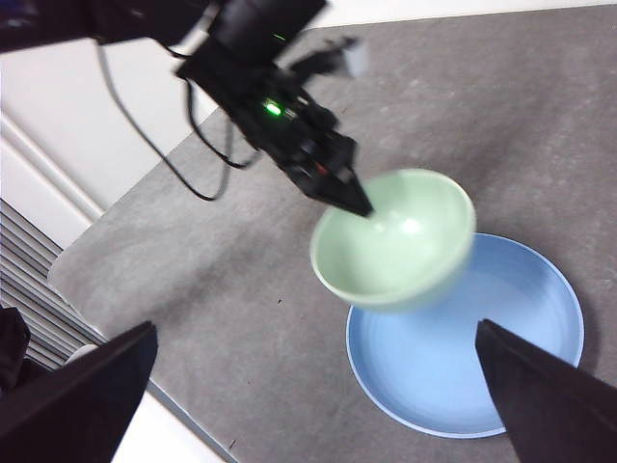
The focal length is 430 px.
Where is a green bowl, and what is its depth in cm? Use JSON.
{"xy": [392, 259], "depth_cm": 40.0}
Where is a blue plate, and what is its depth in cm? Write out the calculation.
Location: (415, 361)
Opposite edges: (373, 401), (569, 285)
Apparent size = √((569 − 373)² + (401 − 285)²) = 228 px
Actual size ≈ 18.9 cm
Depth = focal length × actual size ÷ apparent size = 430 × 18.9 ÷ 228 = 35.6 cm
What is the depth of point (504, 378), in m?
0.11
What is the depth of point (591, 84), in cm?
54.3
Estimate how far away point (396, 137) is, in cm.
62.6
